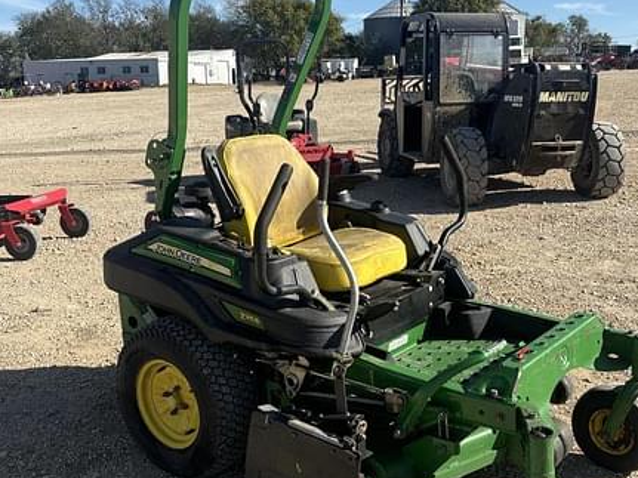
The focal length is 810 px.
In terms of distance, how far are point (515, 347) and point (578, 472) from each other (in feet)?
2.09

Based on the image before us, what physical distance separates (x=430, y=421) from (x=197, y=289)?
3.87ft

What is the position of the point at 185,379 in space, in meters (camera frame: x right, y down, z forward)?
(-0.59, 0.63, 3.59)

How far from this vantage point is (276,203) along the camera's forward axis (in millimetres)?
2950

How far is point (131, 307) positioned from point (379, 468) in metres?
1.76

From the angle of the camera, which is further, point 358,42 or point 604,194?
point 358,42

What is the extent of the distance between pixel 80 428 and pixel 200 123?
1883 centimetres

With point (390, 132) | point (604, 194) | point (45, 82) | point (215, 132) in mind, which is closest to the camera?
point (604, 194)

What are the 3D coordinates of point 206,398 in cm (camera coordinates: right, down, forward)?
(-48, 69, 346)

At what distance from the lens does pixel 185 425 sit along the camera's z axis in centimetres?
372

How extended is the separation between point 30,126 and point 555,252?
67.0 feet

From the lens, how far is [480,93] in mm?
10351

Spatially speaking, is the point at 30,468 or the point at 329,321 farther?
the point at 30,468

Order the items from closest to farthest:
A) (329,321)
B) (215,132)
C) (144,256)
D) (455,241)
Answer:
(329,321) < (144,256) < (455,241) < (215,132)

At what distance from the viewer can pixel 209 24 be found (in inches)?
2821

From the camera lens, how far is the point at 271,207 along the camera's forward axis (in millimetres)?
2956

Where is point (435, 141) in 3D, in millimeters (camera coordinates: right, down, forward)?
(1539, -1284, 10563)

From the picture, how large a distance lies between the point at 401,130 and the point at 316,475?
902 centimetres

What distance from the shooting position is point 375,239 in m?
3.93

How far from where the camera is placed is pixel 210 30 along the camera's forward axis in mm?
71393

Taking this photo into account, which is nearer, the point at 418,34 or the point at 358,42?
the point at 418,34

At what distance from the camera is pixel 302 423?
10.2 feet

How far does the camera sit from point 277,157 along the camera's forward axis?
414 centimetres
